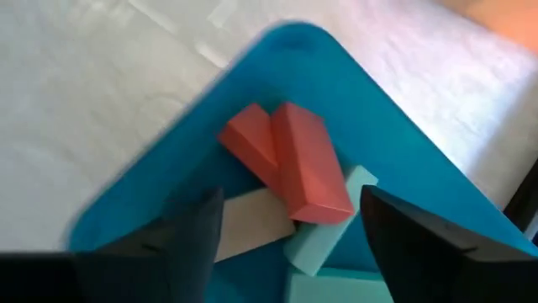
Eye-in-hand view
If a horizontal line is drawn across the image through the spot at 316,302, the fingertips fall above it.
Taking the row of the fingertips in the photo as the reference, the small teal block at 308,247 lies below it.
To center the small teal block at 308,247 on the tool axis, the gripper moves 0.9 cm to the right and 3.4 cm down.
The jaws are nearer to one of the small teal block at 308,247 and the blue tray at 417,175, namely the small teal block.
